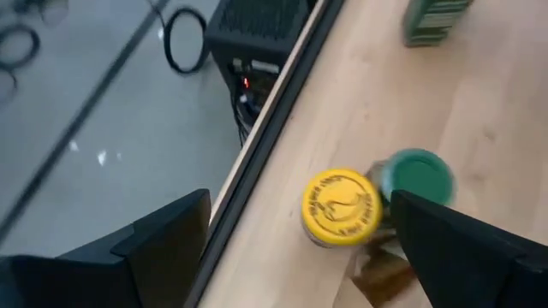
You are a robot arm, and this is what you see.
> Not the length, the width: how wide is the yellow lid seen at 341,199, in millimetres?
roughly 46 mm
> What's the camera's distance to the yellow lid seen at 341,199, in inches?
About 6.5 in.
